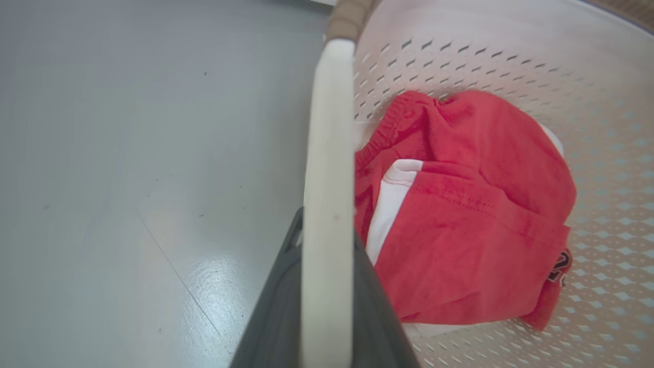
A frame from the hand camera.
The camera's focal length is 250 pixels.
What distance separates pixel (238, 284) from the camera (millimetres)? 178
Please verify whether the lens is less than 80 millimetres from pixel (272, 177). nope
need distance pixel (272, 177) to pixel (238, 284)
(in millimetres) 82
